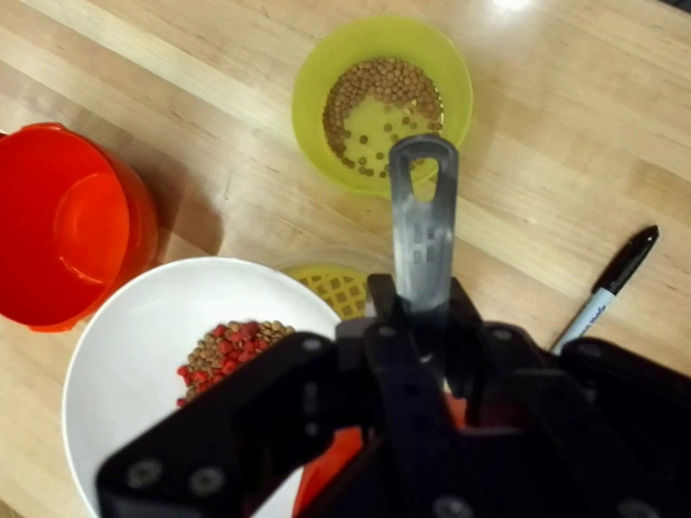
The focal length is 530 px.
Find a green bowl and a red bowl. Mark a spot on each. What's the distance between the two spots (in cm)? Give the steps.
Green bowl: pixel (312, 108), depth ≈ 38.1 cm
Red bowl: pixel (12, 231), depth ≈ 40.7 cm
Offset in the image plane ≈ 24.7 cm
Depth offset = 40.7 - 38.1 = 2.6 cm
Distance = √(offset in the image plane² + depth offset²) = √(24.7² + 2.6²) = 24.8 cm
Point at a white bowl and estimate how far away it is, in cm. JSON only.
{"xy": [128, 338], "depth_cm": 29.7}
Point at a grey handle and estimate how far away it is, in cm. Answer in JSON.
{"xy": [425, 234], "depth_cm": 14.5}
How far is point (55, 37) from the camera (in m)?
0.449
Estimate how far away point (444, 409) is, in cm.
9.3
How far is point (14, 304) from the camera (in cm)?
37.5
